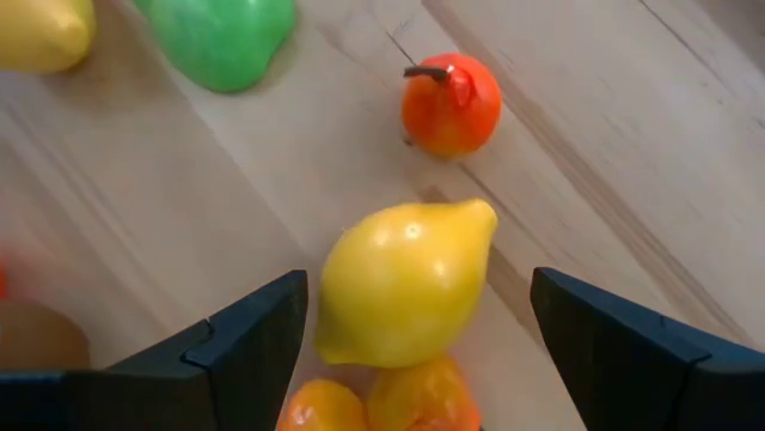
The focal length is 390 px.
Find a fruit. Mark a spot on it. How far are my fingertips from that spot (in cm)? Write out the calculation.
Where the fingertips would meet: at (427, 282), depth: about 10.9 cm
Fruit: at (404, 267), depth: about 9.7 cm
Forward = object depth - fingertip depth = 9.7 - 10.9 = -1.2 cm
Right of the fingertips: about -0.7 cm
Down from the fingertips: about -0.6 cm
Total distance = sqrt(forward^2 + right^2 + down^2) = sqrt((-1.2)^2 + (-0.7)^2 + (-0.6)^2) = 1.5 cm
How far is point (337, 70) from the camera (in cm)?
13.9
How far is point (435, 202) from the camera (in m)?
0.135
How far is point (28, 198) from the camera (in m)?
0.145
